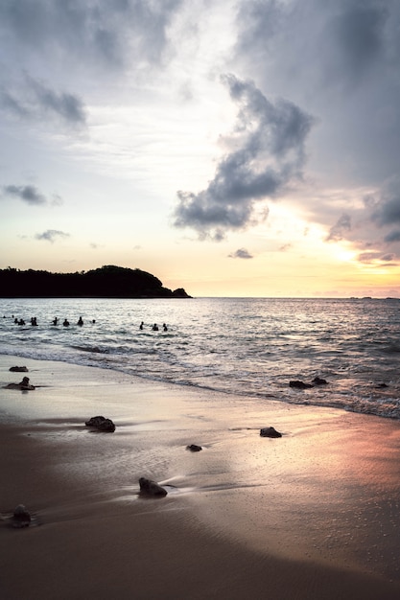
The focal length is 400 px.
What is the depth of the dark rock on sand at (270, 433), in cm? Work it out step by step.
Endpoints: (259, 432), (282, 434)
Actual span ≈ 37.3 cm
Span in pixels = sqrt((282 - 259)^2 + (434 - 432)^2) = 23 px
Depth = focal length * actual span / span in pixels = 400 * 37.3 / 23 = 648.7 cm
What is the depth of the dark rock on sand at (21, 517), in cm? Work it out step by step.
Endpoints: (21, 504), (21, 528)
Actual span ≈ 19.9 cm
Span in pixels = 528 - 504 = 24 px
Depth = focal length * actual span / span in pixels = 400 * 19.9 / 24 = 331.7 cm
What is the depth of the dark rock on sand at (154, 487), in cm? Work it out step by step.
Endpoints: (139, 486), (167, 492)
Actual span ≈ 29.9 cm
Span in pixels = sqrt((167 - 139)^2 + (492 - 486)^2) = 29 px
Depth = focal length * actual span / span in pixels = 400 * 29.9 / 29 = 412.4 cm
